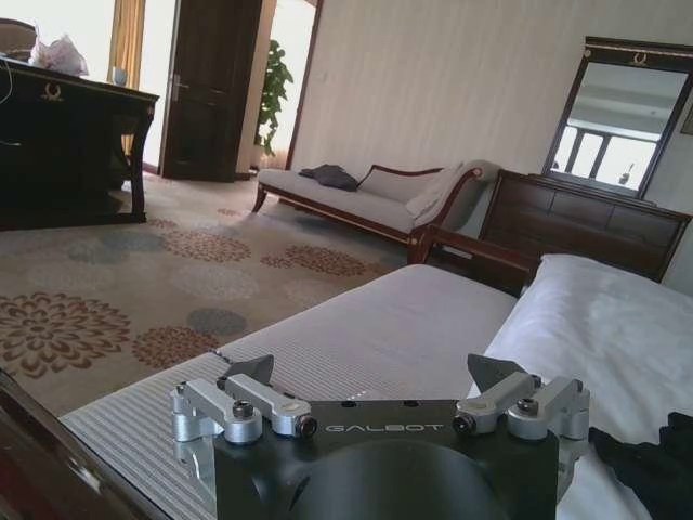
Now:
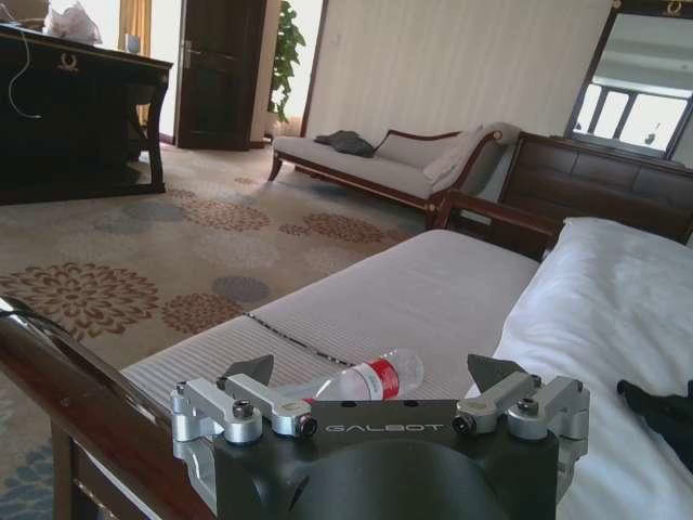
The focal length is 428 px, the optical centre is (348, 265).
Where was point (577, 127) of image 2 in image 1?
[555, 166]
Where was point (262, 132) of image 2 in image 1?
[248, 164]
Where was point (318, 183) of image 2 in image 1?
[302, 216]
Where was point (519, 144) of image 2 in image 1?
[498, 181]
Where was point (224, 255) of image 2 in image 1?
[202, 286]
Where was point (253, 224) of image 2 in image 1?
[234, 256]
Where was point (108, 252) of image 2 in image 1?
[81, 283]
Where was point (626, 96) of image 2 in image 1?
[600, 138]
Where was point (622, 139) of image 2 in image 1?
[597, 178]
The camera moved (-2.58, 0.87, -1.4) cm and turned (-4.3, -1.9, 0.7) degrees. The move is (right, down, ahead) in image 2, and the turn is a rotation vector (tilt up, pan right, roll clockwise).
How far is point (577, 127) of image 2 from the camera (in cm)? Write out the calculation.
Match in image 1: (555, 166)
Lens distortion: small
With the camera's turn undone = (555, 166) rotated by (4.3, 1.9, -0.7) degrees = (576, 127)
Shift in x = 576 − 577 = -1 px, too small to triangulate
Depth by eye ≈ 309.1 cm
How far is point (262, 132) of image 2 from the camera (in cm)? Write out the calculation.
Match in image 1: (248, 164)
Lens distortion: small
With the camera's turn undone = (248, 164) rotated by (4.3, 1.9, -0.7) degrees = (260, 131)
Shift in x = 260 − 262 = -2 px, too small to triangulate
Depth by eye ≈ 504.0 cm
